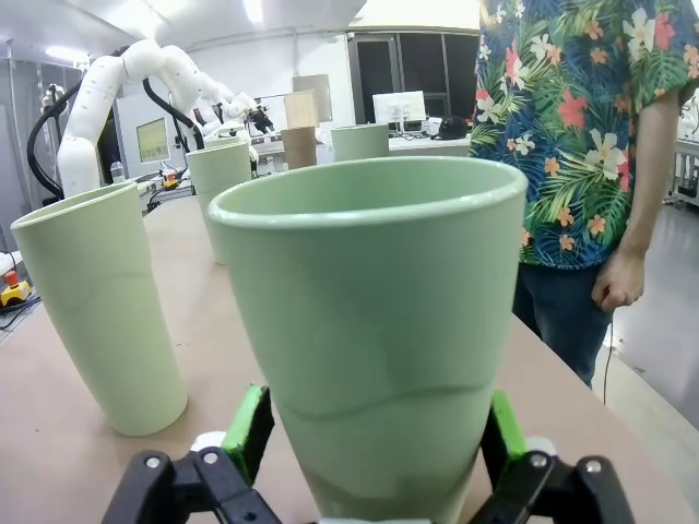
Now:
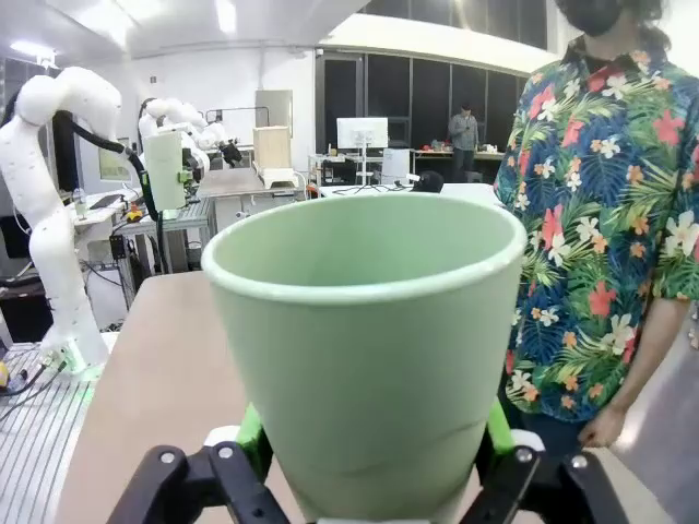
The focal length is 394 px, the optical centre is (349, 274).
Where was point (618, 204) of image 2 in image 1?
[563, 12]
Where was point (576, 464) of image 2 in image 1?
on the gripper
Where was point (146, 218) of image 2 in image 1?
[183, 185]
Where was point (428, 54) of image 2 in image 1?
[458, 28]
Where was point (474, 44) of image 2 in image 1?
hidden
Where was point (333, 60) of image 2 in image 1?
[365, 42]
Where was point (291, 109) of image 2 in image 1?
[328, 93]
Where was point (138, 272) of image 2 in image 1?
hidden
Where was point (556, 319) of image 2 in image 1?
[534, 145]
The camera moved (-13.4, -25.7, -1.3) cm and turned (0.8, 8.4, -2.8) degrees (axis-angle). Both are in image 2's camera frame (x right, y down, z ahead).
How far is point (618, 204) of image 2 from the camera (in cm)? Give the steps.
Same point in image 1: (563, 12)
Lens distortion: too large to triangulate
Estimated depth ≈ 47.9 cm
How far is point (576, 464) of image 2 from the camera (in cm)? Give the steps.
Same point in image 1: it moves with the camera, so can't triangulate
Estimated depth ≈ 7.9 cm
